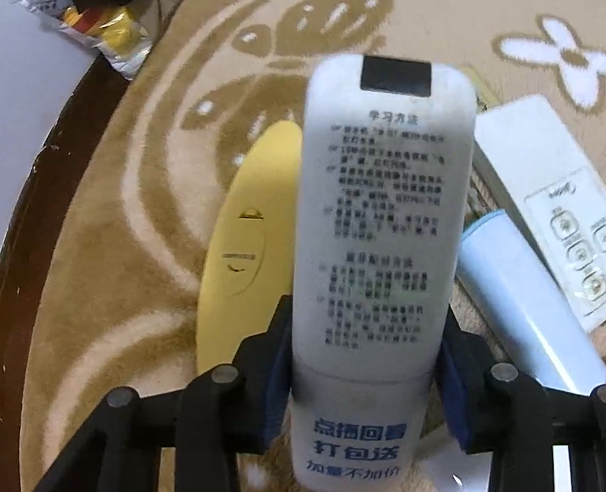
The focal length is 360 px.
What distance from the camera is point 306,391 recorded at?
0.304 ft

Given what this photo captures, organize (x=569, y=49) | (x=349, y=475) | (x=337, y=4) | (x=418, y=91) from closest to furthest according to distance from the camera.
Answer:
(x=418, y=91) < (x=349, y=475) < (x=569, y=49) < (x=337, y=4)

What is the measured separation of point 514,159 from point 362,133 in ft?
0.33

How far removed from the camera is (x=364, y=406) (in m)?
0.09

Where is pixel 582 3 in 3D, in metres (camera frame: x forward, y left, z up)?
(0.185, -0.230, 0.205)

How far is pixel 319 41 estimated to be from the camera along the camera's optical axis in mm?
214

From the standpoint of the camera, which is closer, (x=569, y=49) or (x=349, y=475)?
(x=349, y=475)

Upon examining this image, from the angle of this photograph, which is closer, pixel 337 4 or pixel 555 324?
pixel 555 324

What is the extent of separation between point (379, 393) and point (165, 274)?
0.13m

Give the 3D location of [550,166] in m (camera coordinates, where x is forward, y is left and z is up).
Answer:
(0.128, -0.107, 0.033)

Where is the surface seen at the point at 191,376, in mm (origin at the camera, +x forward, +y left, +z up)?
(162, 55, -63)

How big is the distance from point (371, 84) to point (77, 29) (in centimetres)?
92.0

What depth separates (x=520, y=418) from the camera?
0.06 metres

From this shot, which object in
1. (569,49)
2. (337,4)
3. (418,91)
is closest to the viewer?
(418,91)

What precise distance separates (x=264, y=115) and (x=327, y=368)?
6.14 inches

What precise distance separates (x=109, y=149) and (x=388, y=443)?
25.2cm

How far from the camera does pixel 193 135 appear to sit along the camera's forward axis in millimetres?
208

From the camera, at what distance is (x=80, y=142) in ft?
2.87

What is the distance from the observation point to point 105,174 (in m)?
0.22

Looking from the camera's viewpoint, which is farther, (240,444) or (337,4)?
(337,4)

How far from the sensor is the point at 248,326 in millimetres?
155

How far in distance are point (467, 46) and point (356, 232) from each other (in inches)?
7.07

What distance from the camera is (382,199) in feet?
0.25
